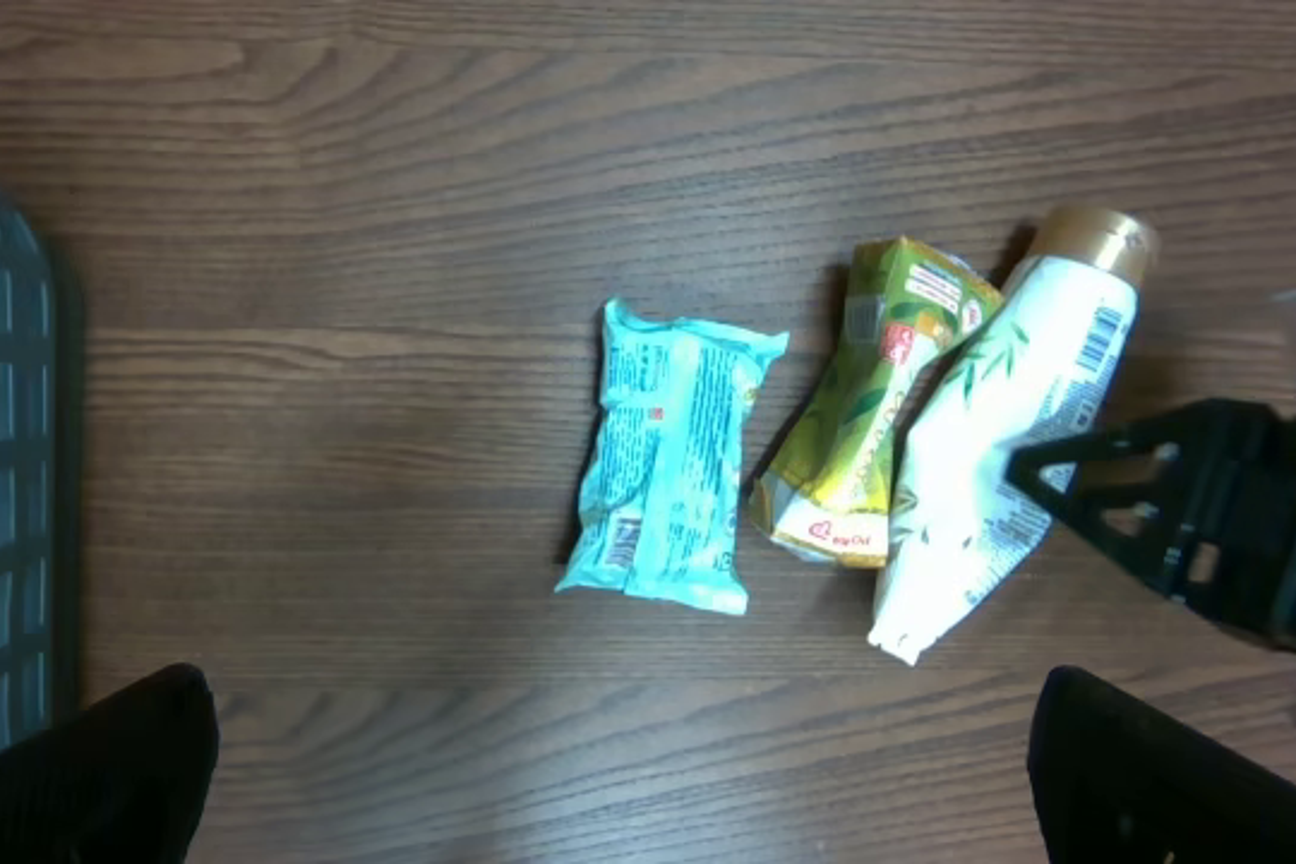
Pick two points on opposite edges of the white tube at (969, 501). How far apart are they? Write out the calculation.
Actual size ~ 19.8 cm
Opposite edges: (904, 659), (1091, 209)
Size in pixels = sqrt((1091 - 904)**2 + (659 - 209)**2) = 487 px
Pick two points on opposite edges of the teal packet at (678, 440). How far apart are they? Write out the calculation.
Actual size ~ 11.8 cm
Opposite edges: (652, 595), (699, 323)
Size in pixels = sqrt((699 - 652)**2 + (595 - 323)**2) = 276 px
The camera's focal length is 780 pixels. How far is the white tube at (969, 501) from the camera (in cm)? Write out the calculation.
Depth = focal length * actual size / size in pixels = 780 * 19.8 / 487 = 31.7 cm
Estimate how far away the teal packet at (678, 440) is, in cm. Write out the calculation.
Depth = focal length * actual size / size in pixels = 780 * 11.8 / 276 = 33.3 cm
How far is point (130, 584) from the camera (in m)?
0.343
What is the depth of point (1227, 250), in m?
0.368
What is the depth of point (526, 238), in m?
0.346
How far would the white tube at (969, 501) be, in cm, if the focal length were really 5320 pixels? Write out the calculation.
Depth = focal length * actual size / size in pixels = 5320 * 19.8 / 487 = 216.3 cm
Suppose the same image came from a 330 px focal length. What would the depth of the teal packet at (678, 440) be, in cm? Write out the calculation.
Depth = focal length * actual size / size in pixels = 330 * 11.8 / 276 = 14.1 cm
